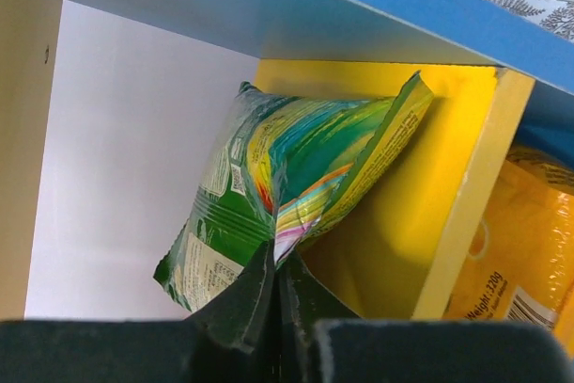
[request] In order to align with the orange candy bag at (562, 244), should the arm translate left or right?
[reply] right
